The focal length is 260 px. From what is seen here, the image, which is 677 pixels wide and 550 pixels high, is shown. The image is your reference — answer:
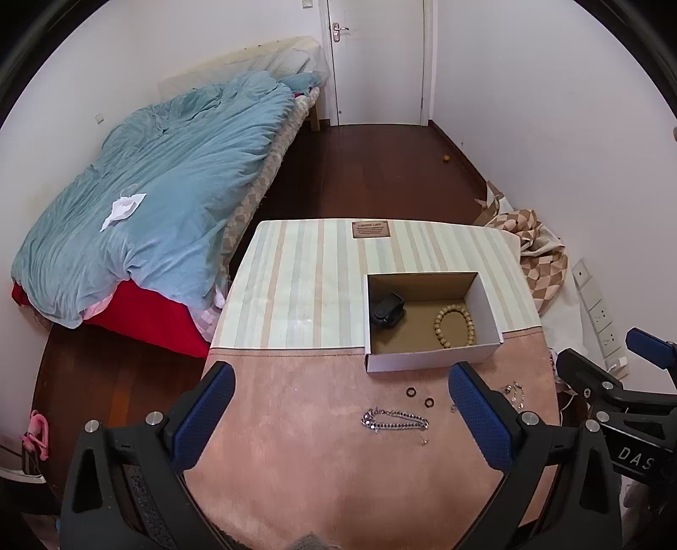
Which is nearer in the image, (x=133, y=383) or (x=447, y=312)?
(x=447, y=312)

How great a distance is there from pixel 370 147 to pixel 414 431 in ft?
6.32

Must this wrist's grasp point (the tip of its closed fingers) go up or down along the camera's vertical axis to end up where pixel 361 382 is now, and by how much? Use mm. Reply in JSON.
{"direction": "down", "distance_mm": 96}

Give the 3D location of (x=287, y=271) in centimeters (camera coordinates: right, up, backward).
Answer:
(-9.7, 2.8, -46.8)

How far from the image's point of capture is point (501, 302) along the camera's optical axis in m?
0.40

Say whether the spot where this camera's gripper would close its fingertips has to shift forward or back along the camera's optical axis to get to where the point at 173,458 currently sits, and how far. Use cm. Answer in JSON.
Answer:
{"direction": "back", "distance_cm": 7.8}

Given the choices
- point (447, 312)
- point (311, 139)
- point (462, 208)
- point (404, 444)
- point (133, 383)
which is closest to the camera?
point (404, 444)

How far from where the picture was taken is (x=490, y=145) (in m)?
1.14

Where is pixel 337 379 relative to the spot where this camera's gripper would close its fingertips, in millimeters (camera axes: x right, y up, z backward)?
(-3, -93, -214)

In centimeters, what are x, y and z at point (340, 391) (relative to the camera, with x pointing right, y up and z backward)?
(0.0, -14.2, -33.5)

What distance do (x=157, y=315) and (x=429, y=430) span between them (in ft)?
2.03

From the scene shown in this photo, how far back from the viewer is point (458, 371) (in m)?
0.10

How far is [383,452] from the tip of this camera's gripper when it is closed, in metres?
0.24

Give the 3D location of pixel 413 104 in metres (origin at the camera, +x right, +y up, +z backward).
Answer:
(0.672, 1.681, -1.892)

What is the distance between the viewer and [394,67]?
160.1 cm

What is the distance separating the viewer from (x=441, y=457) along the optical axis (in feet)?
0.87

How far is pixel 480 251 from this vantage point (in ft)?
1.54

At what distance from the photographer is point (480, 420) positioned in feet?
0.25

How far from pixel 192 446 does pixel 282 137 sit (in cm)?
111.7

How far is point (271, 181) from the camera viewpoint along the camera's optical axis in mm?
773

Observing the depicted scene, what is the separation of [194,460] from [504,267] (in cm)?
54.2

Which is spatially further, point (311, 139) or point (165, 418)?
point (311, 139)

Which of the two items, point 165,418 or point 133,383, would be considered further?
point 133,383

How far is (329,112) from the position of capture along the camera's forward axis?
2.00 m

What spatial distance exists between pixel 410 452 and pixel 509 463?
0.905ft

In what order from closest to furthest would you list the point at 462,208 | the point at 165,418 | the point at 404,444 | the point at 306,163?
the point at 165,418 < the point at 404,444 < the point at 462,208 < the point at 306,163

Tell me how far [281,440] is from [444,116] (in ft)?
7.67
